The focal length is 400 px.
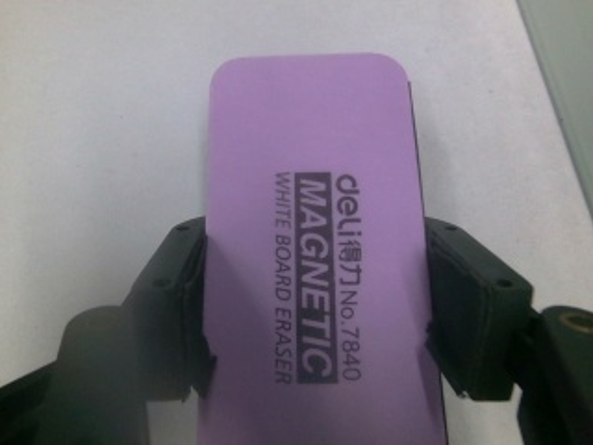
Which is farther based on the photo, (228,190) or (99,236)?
(99,236)

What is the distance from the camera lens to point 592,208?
0.12 m

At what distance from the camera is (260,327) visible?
7.6 cm

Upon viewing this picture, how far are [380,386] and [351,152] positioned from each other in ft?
0.15

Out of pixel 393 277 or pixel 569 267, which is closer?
pixel 393 277

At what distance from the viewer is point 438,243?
0.268 feet

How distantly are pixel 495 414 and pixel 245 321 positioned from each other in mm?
76

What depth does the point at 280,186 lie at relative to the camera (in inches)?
3.29

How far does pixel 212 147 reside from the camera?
8.7 centimetres

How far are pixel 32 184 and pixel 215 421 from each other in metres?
0.10

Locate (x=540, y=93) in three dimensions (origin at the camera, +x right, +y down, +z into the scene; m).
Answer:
(0.079, -0.042, 0.135)

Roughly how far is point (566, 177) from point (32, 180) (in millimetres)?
167

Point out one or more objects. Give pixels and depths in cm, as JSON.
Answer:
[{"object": "purple whiteboard eraser", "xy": [314, 230], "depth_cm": 8.0}]

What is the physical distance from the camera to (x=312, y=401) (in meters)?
0.07

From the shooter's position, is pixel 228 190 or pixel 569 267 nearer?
pixel 228 190

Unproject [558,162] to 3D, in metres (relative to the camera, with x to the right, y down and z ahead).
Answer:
(0.081, -0.019, 0.129)

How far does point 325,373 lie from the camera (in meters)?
0.07

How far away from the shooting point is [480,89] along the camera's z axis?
0.14m
